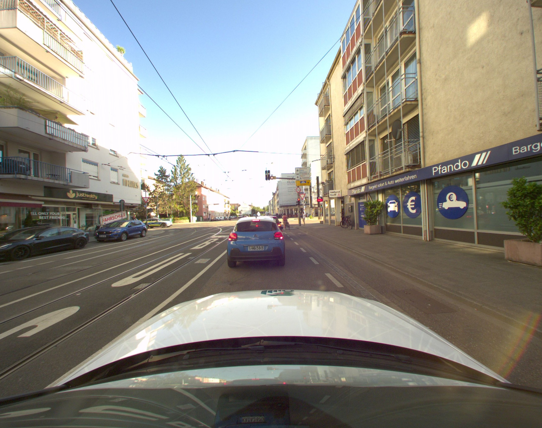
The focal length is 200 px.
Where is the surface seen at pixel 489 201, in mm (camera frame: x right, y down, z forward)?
(6445, -328, 6094)

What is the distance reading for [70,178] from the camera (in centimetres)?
1411

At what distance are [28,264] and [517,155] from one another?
1598 cm

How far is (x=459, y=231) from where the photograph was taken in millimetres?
7024

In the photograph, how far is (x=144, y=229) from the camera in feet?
59.3

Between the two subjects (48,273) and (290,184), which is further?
(290,184)

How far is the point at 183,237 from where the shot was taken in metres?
15.2

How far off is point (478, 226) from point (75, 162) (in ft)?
80.6

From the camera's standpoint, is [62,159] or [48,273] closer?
[48,273]

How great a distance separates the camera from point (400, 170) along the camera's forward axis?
29.1 ft

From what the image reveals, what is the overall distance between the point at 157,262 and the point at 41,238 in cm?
814

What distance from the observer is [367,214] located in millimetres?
11422

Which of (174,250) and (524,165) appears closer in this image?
(524,165)

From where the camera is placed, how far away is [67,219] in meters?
18.3

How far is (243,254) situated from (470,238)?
7.35 metres

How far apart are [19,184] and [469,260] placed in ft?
71.5

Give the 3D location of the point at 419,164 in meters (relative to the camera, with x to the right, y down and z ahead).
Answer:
(6.09, -2.00, 8.54)

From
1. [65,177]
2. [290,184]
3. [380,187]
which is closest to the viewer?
[380,187]

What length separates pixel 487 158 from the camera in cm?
553

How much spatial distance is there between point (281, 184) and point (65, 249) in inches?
2588

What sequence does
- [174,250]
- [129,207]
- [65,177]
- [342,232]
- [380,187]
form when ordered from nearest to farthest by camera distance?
[174,250], [380,187], [342,232], [65,177], [129,207]

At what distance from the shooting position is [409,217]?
946 cm

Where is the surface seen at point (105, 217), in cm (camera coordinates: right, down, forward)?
(-1731, 42, 2075)
